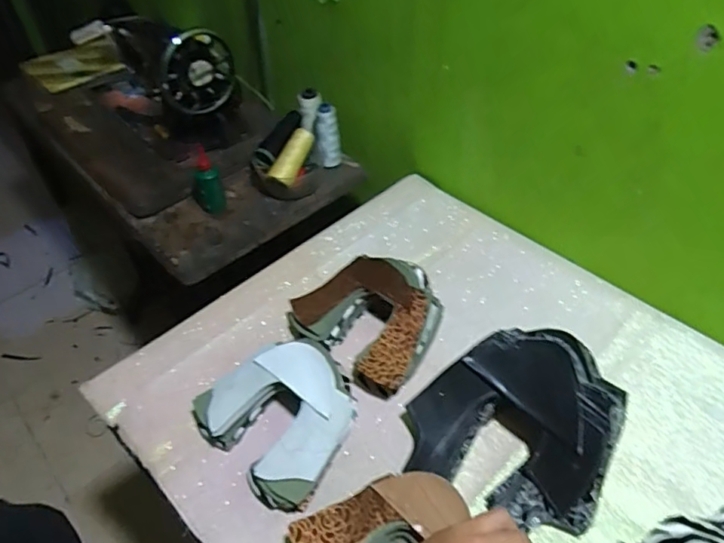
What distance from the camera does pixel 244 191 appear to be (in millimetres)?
931

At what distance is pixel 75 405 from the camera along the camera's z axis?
1.438 metres

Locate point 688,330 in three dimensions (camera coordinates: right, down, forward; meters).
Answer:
(0.416, 0.076, 0.695)

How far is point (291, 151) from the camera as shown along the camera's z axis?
883mm

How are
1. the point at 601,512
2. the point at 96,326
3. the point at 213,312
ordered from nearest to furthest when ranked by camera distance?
the point at 601,512 → the point at 213,312 → the point at 96,326

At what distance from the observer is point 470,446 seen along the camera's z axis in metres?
0.602

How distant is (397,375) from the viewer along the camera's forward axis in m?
0.620

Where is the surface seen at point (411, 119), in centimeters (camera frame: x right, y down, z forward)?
(8.3, -25.7, 91.6)

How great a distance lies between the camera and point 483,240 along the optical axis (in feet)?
2.690

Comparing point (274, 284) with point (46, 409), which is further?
point (46, 409)

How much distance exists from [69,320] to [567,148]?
5.113 ft

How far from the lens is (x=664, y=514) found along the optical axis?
539 mm

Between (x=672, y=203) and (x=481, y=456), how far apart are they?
1.233 ft

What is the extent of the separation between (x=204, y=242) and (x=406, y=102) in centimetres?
40.2

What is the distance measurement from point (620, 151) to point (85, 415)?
141.3cm

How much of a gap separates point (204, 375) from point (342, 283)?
0.208 m

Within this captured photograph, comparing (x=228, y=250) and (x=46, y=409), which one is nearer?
(x=228, y=250)

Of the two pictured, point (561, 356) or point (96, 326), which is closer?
point (561, 356)

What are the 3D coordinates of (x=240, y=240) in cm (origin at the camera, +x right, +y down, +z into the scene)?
(-19.3, -5.0, 85.3)

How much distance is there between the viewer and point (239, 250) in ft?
2.748

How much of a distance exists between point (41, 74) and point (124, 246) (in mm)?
495

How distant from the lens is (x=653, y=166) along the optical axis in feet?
2.097

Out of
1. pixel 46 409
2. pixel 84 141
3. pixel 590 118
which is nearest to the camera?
pixel 590 118
